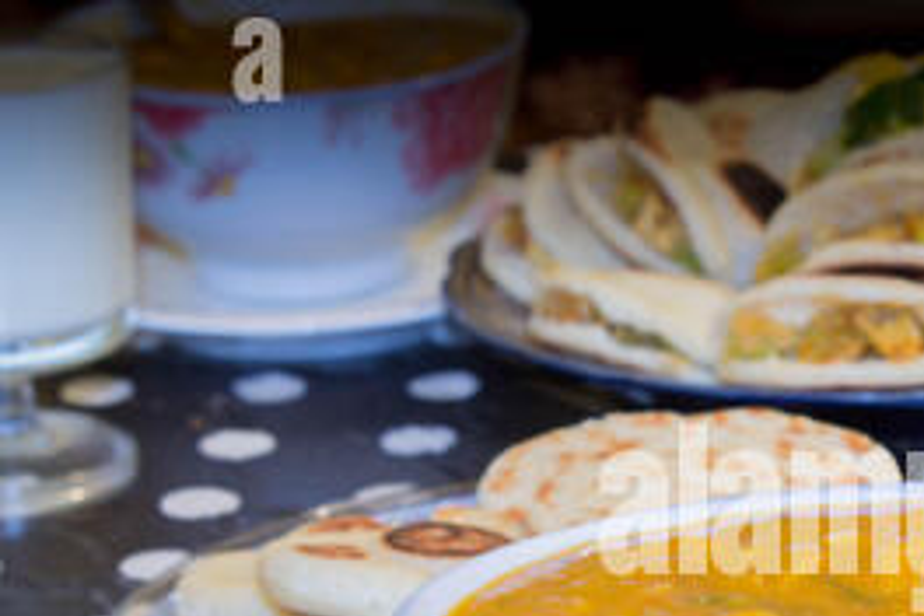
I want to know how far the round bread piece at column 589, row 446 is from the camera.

0.904 m.

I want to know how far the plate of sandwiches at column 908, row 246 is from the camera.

1.037 m.

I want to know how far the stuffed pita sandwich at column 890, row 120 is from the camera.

1.133 m.

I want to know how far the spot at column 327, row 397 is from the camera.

1.055 m.

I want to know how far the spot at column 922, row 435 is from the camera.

0.999 m.

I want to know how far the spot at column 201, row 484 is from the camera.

0.981 m.

